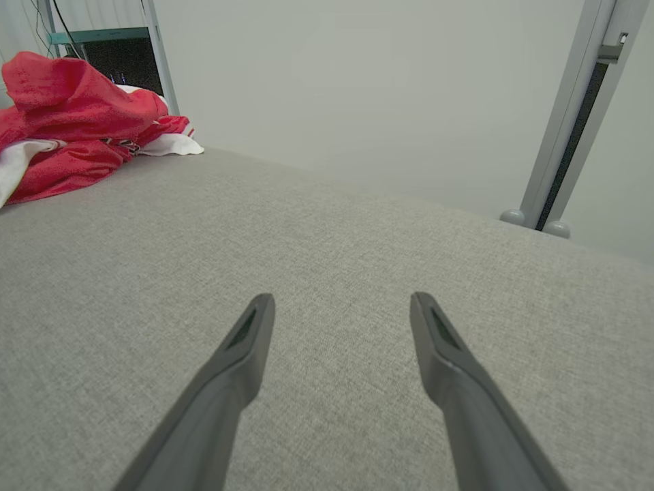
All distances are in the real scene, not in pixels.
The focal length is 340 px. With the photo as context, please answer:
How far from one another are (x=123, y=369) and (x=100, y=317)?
44mm

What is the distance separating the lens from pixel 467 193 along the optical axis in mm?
595

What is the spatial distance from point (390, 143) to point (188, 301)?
0.546m

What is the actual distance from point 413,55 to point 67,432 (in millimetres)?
617

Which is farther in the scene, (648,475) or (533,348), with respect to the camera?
(533,348)

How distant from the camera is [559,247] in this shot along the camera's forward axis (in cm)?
24.4

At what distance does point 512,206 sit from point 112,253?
22.36 inches

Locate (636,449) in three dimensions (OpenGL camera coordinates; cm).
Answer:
(11.3, -7.5, -11.6)

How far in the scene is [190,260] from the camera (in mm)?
221

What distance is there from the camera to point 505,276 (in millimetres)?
206

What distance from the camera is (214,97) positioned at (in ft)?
2.898

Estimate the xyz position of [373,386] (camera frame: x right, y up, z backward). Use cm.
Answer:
(1.9, -5.8, -13.9)

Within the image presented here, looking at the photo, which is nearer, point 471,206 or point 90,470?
point 90,470

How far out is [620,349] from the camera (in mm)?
156

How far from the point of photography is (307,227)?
258 millimetres

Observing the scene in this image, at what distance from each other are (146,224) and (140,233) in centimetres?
1.5

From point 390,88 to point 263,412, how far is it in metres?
0.593

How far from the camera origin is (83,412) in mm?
133

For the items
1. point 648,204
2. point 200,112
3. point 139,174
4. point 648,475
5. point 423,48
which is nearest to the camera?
point 648,475

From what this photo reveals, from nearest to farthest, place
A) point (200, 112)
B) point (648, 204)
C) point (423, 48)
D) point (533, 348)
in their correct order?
point (533, 348) → point (648, 204) → point (423, 48) → point (200, 112)

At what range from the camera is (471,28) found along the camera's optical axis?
18.96 inches

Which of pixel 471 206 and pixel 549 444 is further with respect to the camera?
pixel 471 206

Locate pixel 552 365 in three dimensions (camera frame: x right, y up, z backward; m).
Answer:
(0.101, -0.054, -0.148)
